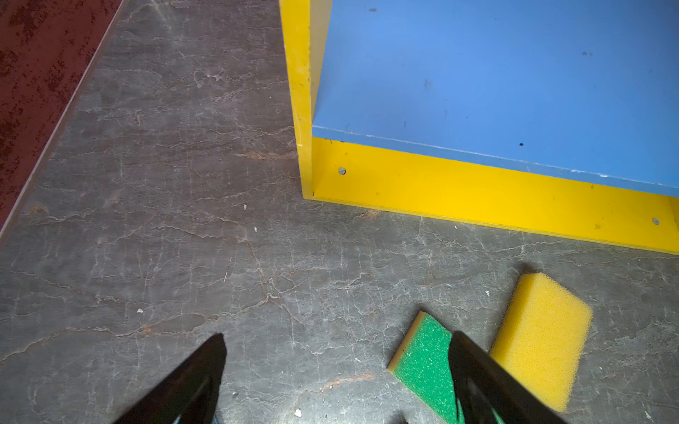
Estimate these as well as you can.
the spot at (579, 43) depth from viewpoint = 8.0 inches
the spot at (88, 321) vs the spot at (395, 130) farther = the spot at (88, 321)
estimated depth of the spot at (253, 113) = 12.6 inches
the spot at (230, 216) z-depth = 11.1 inches
